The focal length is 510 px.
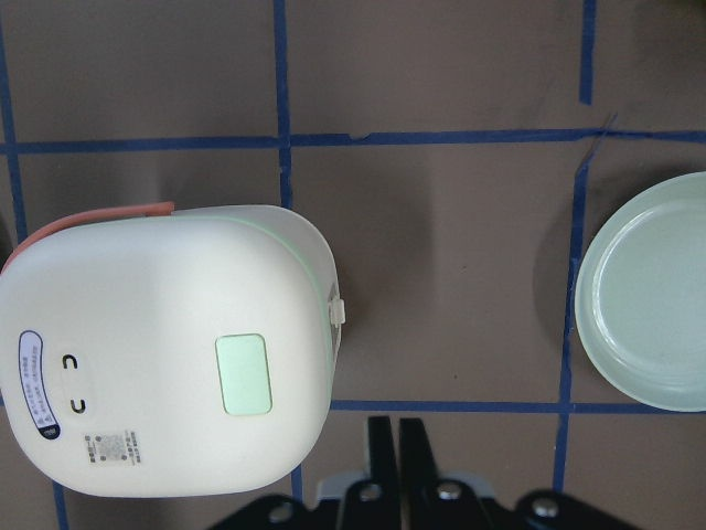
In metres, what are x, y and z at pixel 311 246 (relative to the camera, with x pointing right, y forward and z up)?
(-0.031, 0.330, 0.010)

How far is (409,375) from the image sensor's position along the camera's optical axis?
1.494 feet

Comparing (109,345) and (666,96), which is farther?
(666,96)

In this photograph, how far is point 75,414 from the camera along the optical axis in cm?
26.3

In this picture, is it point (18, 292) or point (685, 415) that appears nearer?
point (18, 292)

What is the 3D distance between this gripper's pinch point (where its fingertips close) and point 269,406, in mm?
116

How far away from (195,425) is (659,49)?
0.42 m

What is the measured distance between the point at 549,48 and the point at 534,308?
0.21 metres

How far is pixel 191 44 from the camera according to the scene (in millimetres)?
401

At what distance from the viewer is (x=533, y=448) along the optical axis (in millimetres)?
465

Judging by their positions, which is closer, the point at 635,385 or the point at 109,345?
the point at 109,345

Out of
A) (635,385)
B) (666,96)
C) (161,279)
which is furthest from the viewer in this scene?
(635,385)

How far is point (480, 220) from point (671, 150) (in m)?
0.16

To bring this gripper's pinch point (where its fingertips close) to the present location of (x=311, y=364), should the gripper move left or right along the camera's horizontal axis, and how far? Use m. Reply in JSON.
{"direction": "left", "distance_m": 0.035}

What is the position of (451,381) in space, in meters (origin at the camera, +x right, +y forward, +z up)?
(0.082, 0.454, -0.107)

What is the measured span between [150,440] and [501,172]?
31.5 centimetres

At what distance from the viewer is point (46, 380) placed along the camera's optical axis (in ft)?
0.85

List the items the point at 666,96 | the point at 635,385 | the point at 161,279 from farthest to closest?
1. the point at 635,385
2. the point at 666,96
3. the point at 161,279

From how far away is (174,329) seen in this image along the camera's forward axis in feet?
0.82

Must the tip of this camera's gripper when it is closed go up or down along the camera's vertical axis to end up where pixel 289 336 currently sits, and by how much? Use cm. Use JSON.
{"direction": "up", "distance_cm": 2.3}

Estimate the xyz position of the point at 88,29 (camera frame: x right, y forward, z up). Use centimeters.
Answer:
(-21.4, 40.1, 18.4)

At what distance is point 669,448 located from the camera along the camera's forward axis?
0.46 m

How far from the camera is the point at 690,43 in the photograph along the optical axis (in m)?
0.39

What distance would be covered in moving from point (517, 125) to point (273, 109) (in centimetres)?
19.6

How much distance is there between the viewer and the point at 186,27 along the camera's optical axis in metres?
0.40

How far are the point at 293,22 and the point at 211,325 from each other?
261 millimetres

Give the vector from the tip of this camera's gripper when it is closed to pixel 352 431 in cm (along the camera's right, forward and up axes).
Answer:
(-1.7, 30.8, -9.6)
